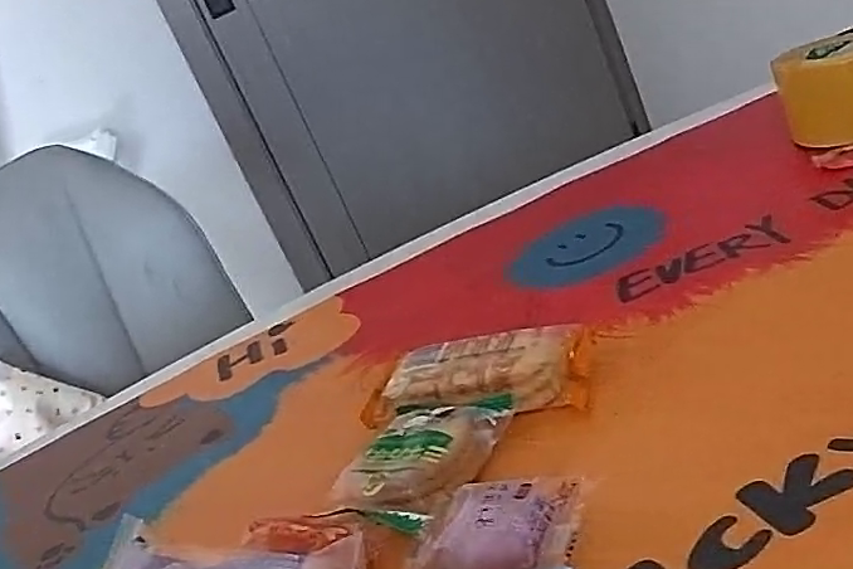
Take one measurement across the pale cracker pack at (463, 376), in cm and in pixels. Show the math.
Actual span: about 8.6 cm
Endpoints: (385, 383), (578, 366)
Span in pixels = sqrt((578 - 385)^2 + (383 - 366)^2) = 194 px
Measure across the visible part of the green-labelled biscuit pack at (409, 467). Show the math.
Actual span: about 6.7 cm
Endpoints: (356, 509), (489, 405)
Span in pixels = sqrt((489 - 356)^2 + (509 - 405)^2) = 169 px
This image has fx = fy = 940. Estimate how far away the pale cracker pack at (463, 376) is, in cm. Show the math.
Distance = focal length * actual span / span in pixels = 940 * 8.6 / 194 = 41.7 cm
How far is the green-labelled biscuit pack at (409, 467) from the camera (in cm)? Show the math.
Distance = focal length * actual span / span in pixels = 940 * 6.7 / 169 = 37.3 cm
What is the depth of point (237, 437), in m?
0.488
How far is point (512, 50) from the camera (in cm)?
190.7
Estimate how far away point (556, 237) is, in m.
0.542
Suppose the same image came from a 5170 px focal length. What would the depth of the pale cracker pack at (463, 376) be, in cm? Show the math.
Distance = focal length * actual span / span in pixels = 5170 * 8.6 / 194 = 229.2 cm
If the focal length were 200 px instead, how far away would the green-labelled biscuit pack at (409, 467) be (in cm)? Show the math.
Distance = focal length * actual span / span in pixels = 200 * 6.7 / 169 = 7.9 cm
